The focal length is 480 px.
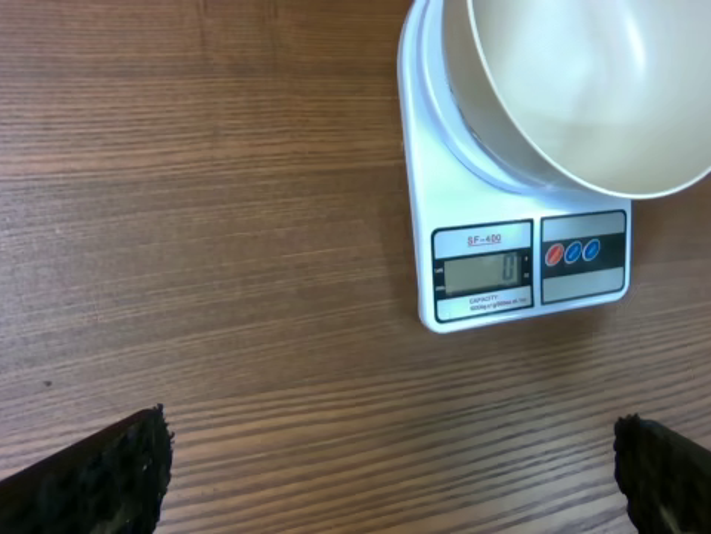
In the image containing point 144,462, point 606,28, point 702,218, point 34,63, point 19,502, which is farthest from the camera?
point 702,218

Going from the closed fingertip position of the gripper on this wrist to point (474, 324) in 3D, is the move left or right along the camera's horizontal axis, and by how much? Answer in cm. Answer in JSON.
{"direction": "right", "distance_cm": 6.2}

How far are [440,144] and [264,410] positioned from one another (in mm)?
175

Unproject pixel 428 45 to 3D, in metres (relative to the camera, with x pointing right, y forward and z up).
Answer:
(0.038, 0.244, 0.114)

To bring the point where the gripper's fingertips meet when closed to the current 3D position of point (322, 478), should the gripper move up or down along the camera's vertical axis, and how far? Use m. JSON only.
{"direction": "down", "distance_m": 0.087}

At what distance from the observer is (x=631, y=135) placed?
0.857 ft

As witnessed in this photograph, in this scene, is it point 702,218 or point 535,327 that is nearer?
point 535,327

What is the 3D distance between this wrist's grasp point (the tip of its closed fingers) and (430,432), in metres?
0.212

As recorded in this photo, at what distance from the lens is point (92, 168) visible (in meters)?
0.246

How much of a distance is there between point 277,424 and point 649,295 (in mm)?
272

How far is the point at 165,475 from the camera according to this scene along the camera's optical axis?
0.326ft

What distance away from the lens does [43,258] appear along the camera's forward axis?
0.795 feet

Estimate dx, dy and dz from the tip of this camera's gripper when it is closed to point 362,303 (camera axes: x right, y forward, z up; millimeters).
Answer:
(-4, 184, 13)

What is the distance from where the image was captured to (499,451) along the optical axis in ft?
0.997

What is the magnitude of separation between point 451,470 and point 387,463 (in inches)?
1.71

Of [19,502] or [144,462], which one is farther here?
[144,462]

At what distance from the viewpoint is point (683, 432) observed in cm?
34.2

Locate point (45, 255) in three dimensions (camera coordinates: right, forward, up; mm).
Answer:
(-146, 242, 5)

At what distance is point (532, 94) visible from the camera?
0.263 m

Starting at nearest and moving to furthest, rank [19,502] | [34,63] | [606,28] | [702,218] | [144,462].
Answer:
[19,502] → [144,462] → [34,63] → [606,28] → [702,218]

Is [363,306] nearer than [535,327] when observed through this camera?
Yes

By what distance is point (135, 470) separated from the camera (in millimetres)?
88

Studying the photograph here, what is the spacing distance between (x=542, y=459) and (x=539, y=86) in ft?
0.781

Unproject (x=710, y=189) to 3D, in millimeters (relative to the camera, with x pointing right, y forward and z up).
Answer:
(272, 341, 60)

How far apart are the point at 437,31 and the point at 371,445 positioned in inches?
9.10

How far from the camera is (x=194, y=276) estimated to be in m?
0.258
